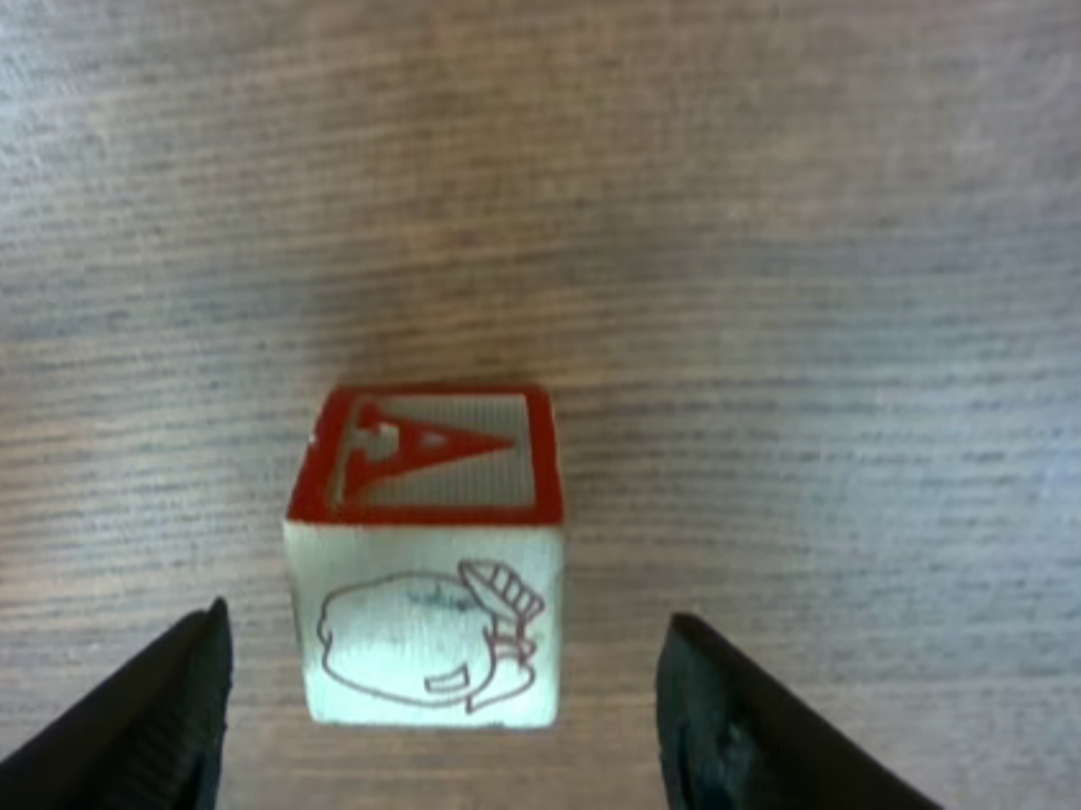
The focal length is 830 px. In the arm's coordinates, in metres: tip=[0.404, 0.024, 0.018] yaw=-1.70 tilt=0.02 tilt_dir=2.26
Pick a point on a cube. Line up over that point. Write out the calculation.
Cube: at (420, 530)
Going straight down, the gripper lands at: (442, 652)
Gap right in the picture ≈ -0.003 m
Gap up in the picture ≈ 0.022 m
Picture right, in the arm's axes = (cos(yaw), sin(yaw)) = (cos(-1.70), sin(-1.70)) = (-0.129, -0.992)
Picture up, in the arm's axes = (-sin(yaw), cos(yaw)) = (0.992, -0.129)
Move = gap right × picture right + gap up × picture up = -0.003 × (-0.129, -0.992) + 0.022 × (0.992, -0.129) = (0.022, 0.000) m
New position = tip + move = (0.404, 0.024) + (0.022, 0.000) = (0.426, 0.024) m
Length of the move = √(0.022² + 0.000²) = 0.022 m
Lined up to begin with (within 0.02 m)? 0.022 ≥ 0.02, so no
